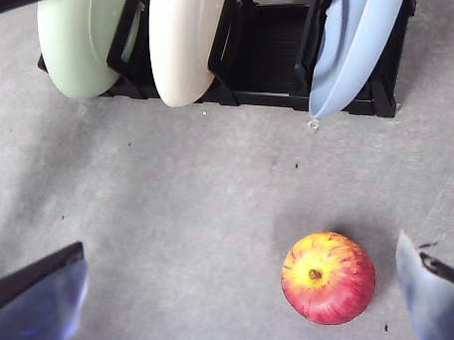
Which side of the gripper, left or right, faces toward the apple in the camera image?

Right.

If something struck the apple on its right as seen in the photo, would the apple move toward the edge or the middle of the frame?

The middle.

